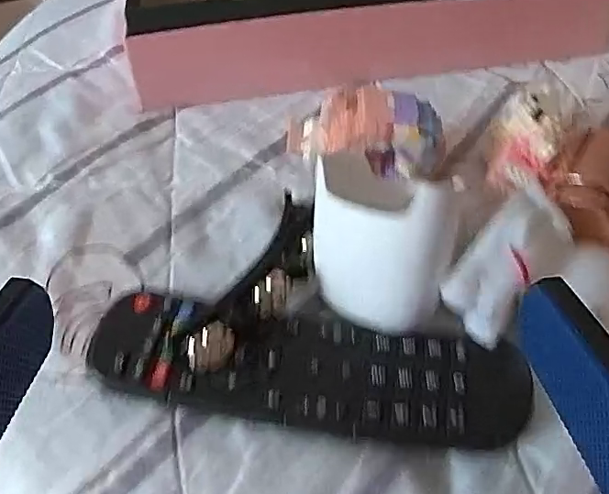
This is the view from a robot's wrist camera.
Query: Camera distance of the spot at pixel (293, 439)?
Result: 17.5 centimetres
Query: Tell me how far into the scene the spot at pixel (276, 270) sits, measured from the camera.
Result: 19.4 centimetres
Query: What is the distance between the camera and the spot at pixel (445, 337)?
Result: 18.5 centimetres
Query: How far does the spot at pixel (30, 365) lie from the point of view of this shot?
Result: 9.9 centimetres
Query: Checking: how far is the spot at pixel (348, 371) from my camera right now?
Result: 17.8 centimetres
